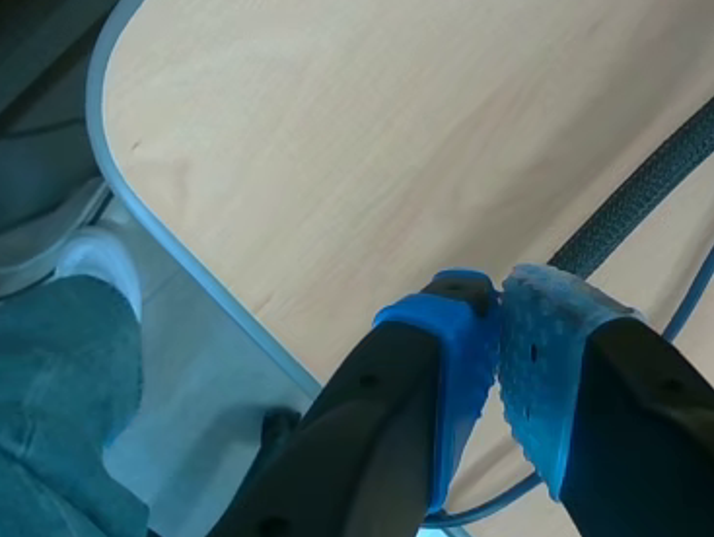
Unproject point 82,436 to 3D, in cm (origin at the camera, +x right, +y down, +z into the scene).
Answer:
(-24.5, 15.2, 70.9)

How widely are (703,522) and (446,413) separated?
0.040 metres

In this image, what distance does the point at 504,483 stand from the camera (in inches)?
12.28

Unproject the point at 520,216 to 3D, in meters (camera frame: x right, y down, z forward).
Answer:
(0.062, -0.019, 0.285)

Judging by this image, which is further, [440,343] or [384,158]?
[384,158]

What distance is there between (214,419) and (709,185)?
0.884 meters

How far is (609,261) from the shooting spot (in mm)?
290

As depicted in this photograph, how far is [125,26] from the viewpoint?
27.5 cm

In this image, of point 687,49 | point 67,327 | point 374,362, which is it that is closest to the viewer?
point 374,362

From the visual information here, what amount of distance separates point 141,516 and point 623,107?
1.865ft

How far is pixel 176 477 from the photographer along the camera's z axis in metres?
1.090

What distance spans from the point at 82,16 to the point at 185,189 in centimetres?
24.9

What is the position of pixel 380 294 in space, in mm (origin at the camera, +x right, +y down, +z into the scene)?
(9, 10, 295)

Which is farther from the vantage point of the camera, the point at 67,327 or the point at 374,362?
the point at 67,327

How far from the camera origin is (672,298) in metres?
0.292

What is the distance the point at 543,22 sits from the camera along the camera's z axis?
10.59 inches

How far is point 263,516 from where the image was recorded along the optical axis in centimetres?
7.1

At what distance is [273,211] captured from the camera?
289 millimetres

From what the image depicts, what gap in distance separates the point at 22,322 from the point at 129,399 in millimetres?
223

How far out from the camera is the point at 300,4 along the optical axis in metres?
0.271

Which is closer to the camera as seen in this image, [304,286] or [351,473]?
[351,473]

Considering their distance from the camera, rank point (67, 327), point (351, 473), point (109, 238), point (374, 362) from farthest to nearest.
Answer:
point (109, 238)
point (67, 327)
point (374, 362)
point (351, 473)

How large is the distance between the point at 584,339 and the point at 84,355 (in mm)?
780
